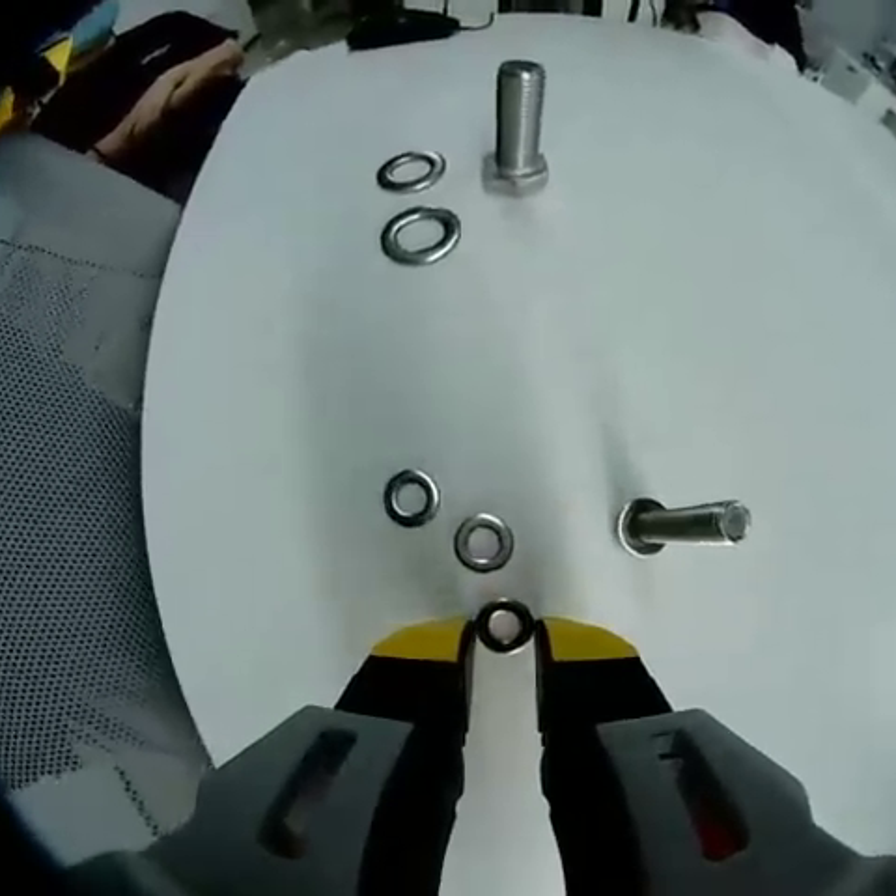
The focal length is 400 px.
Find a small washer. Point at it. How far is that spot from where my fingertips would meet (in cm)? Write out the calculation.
Where the fingertips would meet: pixel (520, 607), depth ≈ 12.8 cm
Small washer: pixel (484, 521), depth ≈ 13.3 cm
Ahead = object depth - fingertip depth = 13.3 - 12.8 = 0.5 cm
Right of the fingertips ≈ -1.2 cm
Down from the fingertips ≈ -3.0 cm
Straight-line distance = √(ahead² + right² + down²) = √(0.5² + (-1.2)² + (-3.0)²) = 3.3 cm
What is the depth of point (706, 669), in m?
0.12
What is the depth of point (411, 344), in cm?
14.7
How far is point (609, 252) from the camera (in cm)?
15.6
